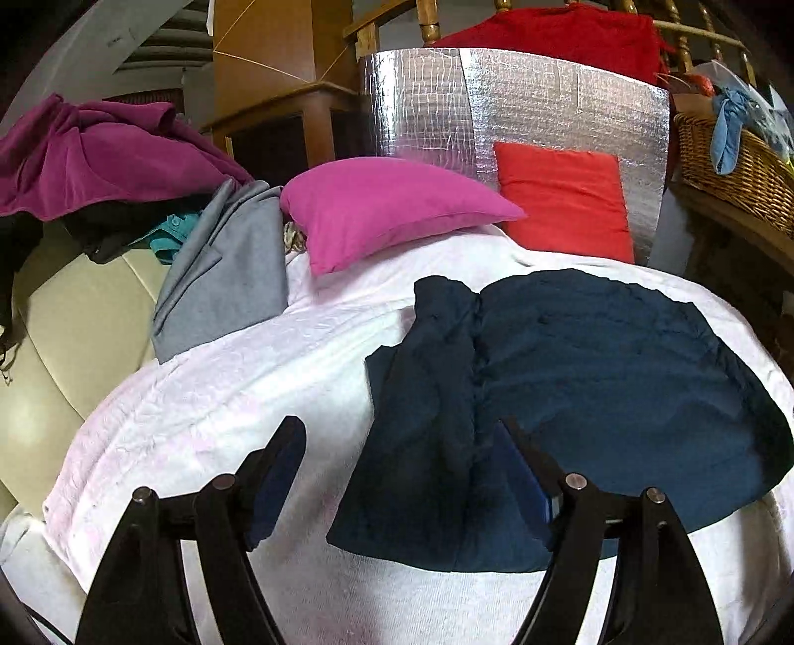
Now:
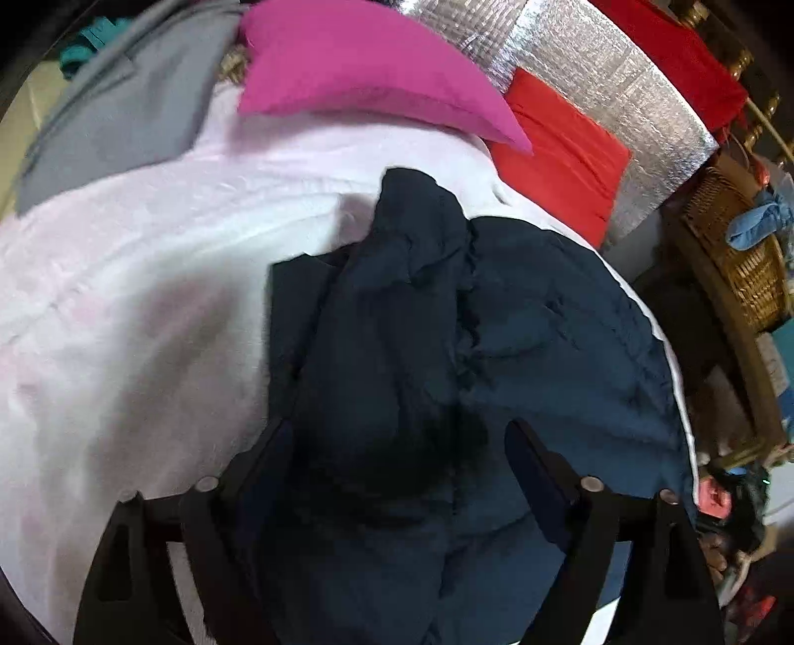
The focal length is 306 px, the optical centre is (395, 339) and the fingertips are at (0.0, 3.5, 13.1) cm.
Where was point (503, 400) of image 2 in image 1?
[507, 383]
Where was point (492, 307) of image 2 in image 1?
[496, 337]
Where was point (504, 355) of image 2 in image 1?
[508, 360]
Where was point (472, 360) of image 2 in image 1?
[485, 369]
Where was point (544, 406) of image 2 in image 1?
[541, 379]
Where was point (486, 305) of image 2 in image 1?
[492, 337]
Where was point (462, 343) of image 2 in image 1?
[479, 365]
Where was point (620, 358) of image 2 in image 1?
[620, 331]
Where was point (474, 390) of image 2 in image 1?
[485, 385]
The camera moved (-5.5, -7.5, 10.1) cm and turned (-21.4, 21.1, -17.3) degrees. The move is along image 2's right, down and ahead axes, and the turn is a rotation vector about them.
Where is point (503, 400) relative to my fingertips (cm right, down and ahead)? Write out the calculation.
In image 1: (507, 383)
Lens distortion: small
Corrected for the turn = (507, 383) rotated by (21.4, -21.1, 17.3) degrees = (390, 282)
Shift in y = 282 - 400 = -118 px
Pixels from centre = 282 - 339 = -57 px
Depth = (focal length * move down - pixels from centre * move ahead) / shift = (306 * (-7.5) - (-57) * 10.1) / (-118) = (-2295 - (-575.7)) / (-118) = -1719.3 / (-118) = 14.6 cm
Right of the camera: about 5.5 cm
Down from the camera: about 3.0 cm
From the fingertips = (right, down, depth) - fingertips = (5.5, 3.0, 14.6) - (0.0, 3.5, 13.1) = (5.5, -0.5, 1.5) cm
Between the fingers? no
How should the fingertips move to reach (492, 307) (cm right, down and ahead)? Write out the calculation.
In image 1: (496, 337)
Lens distortion: small
Corrected for the turn = (496, 337) rotated by (21.4, -21.1, 17.3) degrees = (396, 235)
Shift in x = 396 - 492 = -96 px
Pixels from centre = 396 - 395 = 1 px
Depth = (focal length * move right - pixels from centre * move ahead) / shift = (306 * (-5.5) - 1 * 10.1) / (-96) = (-1683 - 10.1) / (-96) = -1693.1 / (-96) = 17.6 cm
Right of the camera = (x - centre x) * depth / focal length = (492 - 395) * 17.6 / 306 = 5.6 cm
Down from the camera = (y - centre y) * depth / focal length = (307 - 339) * 17.6 / 306 = -1.8 cm
From the fingertips = (right, down, depth) - fingertips = (5.6, -1.8, 17.6) - (0.0, 3.5, 13.1) = (5.6, -5.3, 4.5) cm
Between the fingers? no
